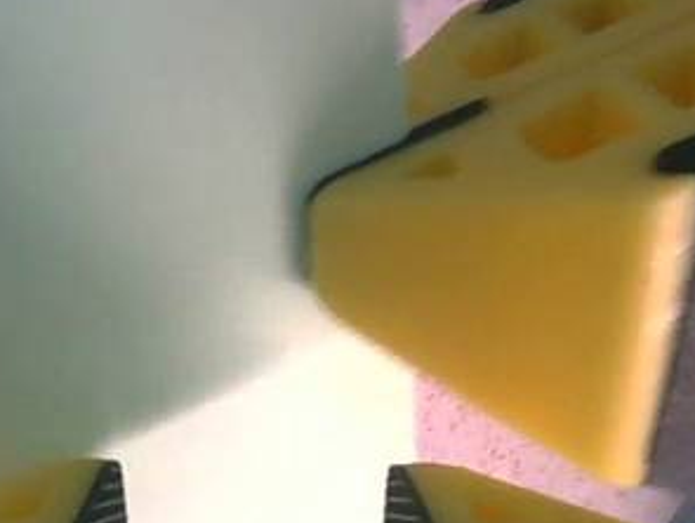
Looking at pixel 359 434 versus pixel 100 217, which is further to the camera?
pixel 359 434

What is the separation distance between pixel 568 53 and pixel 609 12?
0.014 metres

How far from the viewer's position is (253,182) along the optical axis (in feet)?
0.323

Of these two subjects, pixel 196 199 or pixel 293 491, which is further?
pixel 293 491

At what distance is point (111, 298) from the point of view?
9.7 cm

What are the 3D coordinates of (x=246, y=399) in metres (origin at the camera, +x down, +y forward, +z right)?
(0.016, 0.111, -0.012)

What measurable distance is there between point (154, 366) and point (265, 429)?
0.060 feet

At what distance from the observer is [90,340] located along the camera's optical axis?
98 mm

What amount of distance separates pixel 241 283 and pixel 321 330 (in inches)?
0.53

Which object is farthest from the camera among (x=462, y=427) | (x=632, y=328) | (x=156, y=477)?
(x=462, y=427)

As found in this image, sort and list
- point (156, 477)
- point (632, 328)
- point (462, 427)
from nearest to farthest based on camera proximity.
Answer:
point (632, 328) < point (156, 477) < point (462, 427)

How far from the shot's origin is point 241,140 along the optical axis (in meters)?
0.095

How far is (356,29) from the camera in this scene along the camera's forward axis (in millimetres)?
96

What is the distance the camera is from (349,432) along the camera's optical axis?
0.121 metres

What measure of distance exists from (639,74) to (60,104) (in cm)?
5.9

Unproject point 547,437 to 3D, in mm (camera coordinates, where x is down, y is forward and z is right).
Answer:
(17, 98, 20)

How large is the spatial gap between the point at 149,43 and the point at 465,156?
0.111ft

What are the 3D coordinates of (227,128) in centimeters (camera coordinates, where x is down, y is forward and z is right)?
(-1.4, 9.4, -1.3)

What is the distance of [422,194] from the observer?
3.64 inches

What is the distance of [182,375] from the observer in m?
0.105

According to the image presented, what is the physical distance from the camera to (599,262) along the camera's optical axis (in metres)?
0.085

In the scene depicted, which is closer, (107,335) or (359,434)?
(107,335)
